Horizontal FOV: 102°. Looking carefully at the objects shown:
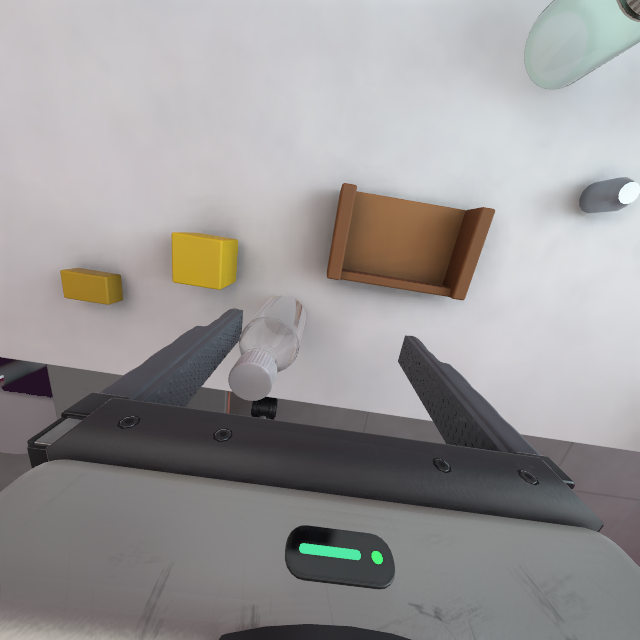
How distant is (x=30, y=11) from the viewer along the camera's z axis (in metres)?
0.199

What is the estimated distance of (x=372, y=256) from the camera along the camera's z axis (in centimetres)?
24.3

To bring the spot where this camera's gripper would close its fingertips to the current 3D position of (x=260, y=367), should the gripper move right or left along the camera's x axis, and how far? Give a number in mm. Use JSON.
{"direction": "left", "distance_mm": 36}

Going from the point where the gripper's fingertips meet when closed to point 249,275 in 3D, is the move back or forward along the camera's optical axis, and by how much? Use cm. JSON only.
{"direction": "forward", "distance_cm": 5.2}

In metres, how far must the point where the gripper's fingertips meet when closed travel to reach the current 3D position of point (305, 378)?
0.104

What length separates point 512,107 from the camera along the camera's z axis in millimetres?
212

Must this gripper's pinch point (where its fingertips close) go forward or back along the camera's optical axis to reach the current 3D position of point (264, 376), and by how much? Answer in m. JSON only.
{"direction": "back", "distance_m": 0.061}

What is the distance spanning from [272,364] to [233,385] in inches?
0.98

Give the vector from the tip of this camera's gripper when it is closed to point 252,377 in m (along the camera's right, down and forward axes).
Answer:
(-0.041, 0.020, -0.060)

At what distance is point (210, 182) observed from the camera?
234 millimetres

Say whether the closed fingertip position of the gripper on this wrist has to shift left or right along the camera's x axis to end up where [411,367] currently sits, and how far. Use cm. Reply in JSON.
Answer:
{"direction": "right", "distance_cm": 6.3}

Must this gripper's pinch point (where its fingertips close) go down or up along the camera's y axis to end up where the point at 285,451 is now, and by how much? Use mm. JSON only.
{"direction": "down", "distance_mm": 20}

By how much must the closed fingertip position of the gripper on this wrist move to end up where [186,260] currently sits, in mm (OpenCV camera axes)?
(-113, -63, 7)

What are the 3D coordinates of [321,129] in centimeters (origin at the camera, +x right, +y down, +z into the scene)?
(0.1, -16.2, 21.9)

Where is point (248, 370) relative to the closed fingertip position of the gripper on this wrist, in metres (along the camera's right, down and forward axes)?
(-0.043, 0.015, -0.062)

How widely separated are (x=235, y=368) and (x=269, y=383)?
2.1cm

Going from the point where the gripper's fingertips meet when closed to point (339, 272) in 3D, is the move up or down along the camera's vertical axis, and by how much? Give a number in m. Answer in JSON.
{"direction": "up", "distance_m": 0.054}

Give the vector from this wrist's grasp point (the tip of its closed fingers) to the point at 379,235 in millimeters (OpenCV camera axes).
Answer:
(53, -91, 30)

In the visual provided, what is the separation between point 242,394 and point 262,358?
2.4cm

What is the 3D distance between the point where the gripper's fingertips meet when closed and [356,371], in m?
0.102
